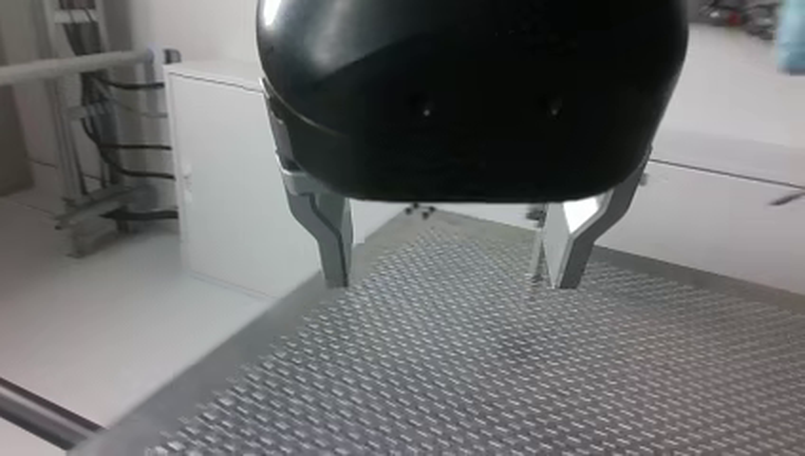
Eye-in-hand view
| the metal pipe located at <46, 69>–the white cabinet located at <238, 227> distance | 0.724m |
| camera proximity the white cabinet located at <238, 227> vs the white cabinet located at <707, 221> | The white cabinet located at <707, 221> |
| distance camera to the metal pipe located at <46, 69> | 1.726m |
